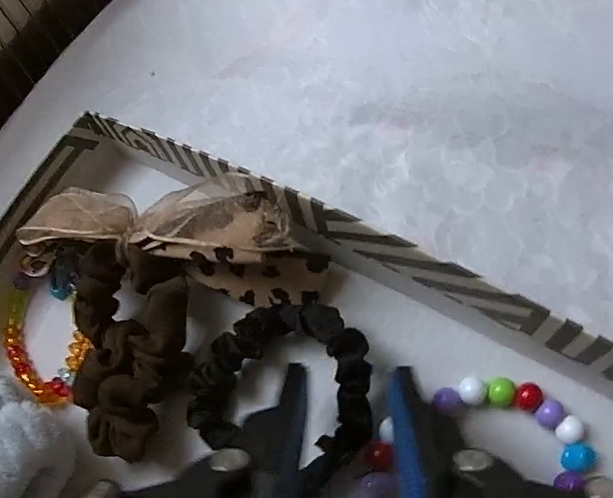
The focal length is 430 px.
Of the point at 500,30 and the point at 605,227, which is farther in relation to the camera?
the point at 500,30

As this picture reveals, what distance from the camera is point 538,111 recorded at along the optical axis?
15.2 centimetres

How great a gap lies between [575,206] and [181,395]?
167 mm

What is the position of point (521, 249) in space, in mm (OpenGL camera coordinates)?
(79, 0, -145)

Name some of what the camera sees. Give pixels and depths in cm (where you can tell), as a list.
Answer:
- brown scrunchie (124, 350): 14.2 cm
- multicoloured round-bead bracelet (546, 420)
- leopard-print bow (216, 237): 13.7 cm
- black scrunchie (279, 350): 14.8 cm

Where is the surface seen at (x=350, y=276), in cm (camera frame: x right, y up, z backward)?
(1.6, -1.0, -15.3)

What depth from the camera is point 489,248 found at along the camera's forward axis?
14.9 centimetres

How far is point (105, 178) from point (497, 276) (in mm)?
195

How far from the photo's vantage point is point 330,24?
0.197 metres

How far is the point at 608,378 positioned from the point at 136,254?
163 millimetres

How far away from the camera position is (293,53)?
0.205 metres

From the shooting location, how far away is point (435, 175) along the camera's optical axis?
0.167m

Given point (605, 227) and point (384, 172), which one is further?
point (384, 172)

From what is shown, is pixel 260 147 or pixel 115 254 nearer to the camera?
pixel 115 254

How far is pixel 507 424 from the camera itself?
0.384 ft

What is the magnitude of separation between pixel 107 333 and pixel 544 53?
0.692ft

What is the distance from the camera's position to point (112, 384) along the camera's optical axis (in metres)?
0.130

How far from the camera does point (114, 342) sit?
14.4 cm
